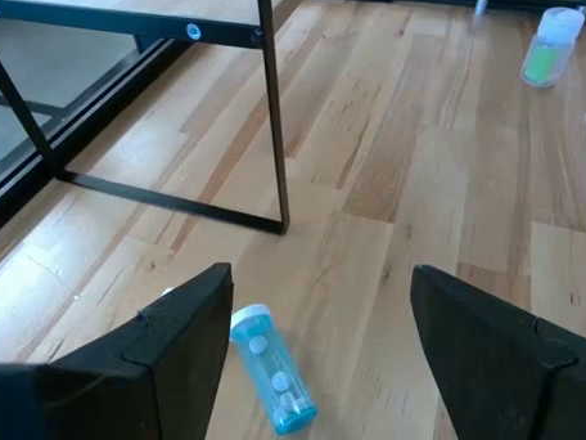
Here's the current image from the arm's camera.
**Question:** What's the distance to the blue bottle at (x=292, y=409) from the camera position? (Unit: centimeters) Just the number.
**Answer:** 19.7

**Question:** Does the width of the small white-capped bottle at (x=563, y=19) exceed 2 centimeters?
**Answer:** yes

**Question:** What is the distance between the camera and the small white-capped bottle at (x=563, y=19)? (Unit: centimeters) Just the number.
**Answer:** 34.7

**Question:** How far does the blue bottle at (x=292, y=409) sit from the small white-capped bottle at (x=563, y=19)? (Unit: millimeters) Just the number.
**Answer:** 374

